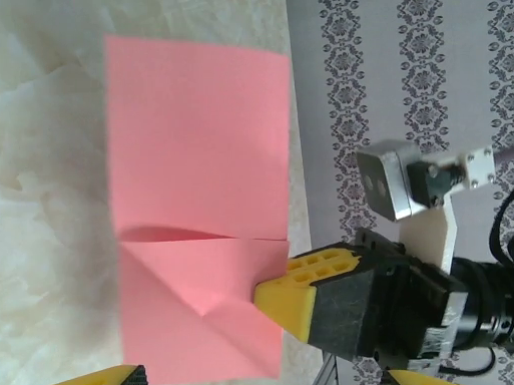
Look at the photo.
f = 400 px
How much distance separates the camera from the paper seen at x=199, y=116? Answer in m.
Around 0.204 meters.
Can you tell whether the paper seen at x=199, y=116 is broader than 0.2 meters?
Nope.
How long is the paper seen at x=199, y=116 please? Answer in m.
Around 0.190 meters.
